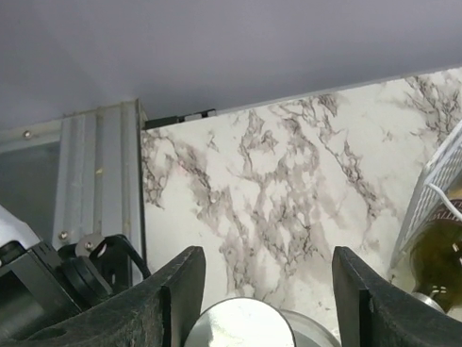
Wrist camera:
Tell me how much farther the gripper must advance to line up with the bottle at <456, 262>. Roughly 79 millimeters
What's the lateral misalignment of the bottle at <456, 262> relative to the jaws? Right 132 millimeters
